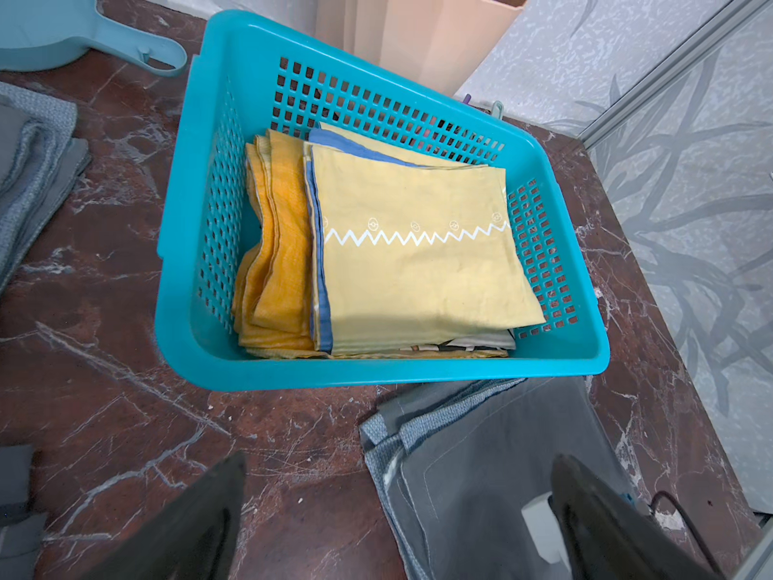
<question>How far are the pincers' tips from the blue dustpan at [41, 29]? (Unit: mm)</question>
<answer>The fingertips are 416 millimetres from the blue dustpan at [41, 29].</answer>
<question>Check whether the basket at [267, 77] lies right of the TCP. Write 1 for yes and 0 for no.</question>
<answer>0</answer>
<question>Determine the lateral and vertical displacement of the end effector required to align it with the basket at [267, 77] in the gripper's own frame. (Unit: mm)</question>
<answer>The in-plane displacement from the gripper axis to the basket at [267, 77] amounts to 109 millimetres to the left and 113 millimetres up.</answer>
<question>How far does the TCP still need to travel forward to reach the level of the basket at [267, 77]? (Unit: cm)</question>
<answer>Estimated 25.9 centimetres.</answer>
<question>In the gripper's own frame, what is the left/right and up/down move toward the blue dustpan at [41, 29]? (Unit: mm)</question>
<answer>In the end effector's frame, pointing the fingers straight at the blue dustpan at [41, 29] calls for a shift of 288 millimetres to the left and 145 millimetres up.</answer>
